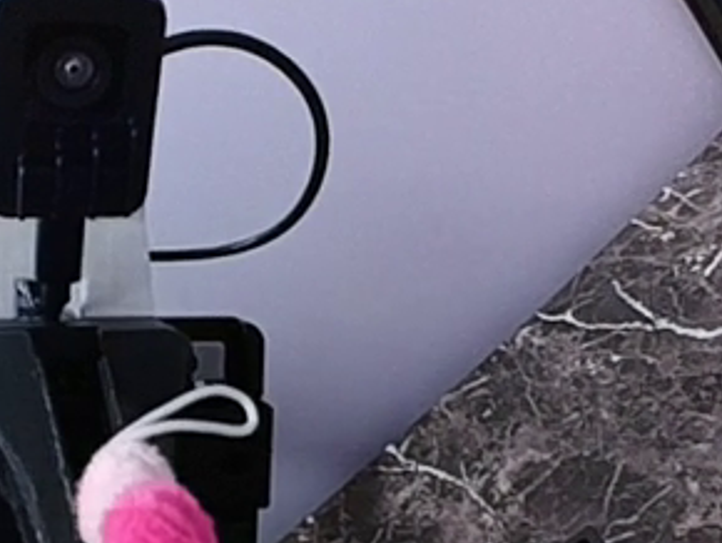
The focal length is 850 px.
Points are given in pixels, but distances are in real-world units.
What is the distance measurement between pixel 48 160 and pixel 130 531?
0.096 m

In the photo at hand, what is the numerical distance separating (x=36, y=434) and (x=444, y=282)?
1.911ft

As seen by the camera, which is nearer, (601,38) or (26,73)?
(26,73)

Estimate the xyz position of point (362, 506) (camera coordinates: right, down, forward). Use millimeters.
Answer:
(3, 173, 616)

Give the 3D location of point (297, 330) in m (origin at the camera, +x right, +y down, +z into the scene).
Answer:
(-0.050, 0.047, 0.675)

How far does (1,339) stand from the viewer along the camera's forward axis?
0.518ft

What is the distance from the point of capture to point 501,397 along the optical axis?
61.9 centimetres

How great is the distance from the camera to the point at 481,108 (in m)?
0.702

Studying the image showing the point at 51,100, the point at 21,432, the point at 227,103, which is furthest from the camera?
the point at 227,103

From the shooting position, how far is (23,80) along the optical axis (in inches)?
6.09

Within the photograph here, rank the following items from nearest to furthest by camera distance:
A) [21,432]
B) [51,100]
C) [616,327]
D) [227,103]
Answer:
[21,432]
[51,100]
[616,327]
[227,103]

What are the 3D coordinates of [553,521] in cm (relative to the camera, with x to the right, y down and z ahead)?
(11.5, 14.2, 47.4)

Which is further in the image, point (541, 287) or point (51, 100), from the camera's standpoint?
point (541, 287)

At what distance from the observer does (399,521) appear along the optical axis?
0.572 meters

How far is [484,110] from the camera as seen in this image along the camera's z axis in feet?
2.305

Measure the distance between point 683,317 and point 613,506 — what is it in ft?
0.521

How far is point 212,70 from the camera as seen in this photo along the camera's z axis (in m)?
0.637

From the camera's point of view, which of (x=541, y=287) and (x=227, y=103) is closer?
(x=227, y=103)

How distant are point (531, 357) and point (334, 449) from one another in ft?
0.597

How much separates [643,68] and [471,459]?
403mm

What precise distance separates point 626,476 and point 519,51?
0.387m

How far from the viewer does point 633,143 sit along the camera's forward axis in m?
0.746

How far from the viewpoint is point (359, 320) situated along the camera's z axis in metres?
0.688
